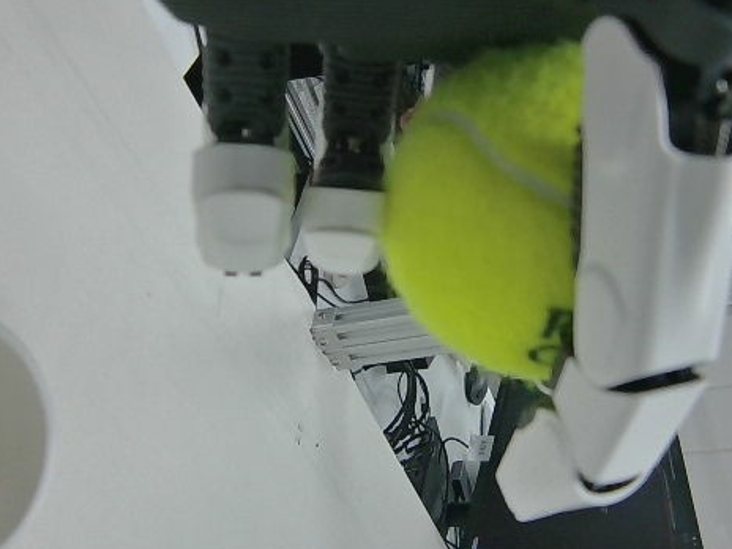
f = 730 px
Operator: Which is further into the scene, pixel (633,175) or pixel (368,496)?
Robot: Pixel (368,496) sits farther back.
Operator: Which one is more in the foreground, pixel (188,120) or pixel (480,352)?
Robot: It looks like pixel (480,352) is nearer.
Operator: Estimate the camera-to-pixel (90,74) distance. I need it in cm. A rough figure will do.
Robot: Maybe 48 cm.
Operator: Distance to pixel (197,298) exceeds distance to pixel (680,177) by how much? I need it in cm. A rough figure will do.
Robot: 48 cm farther.
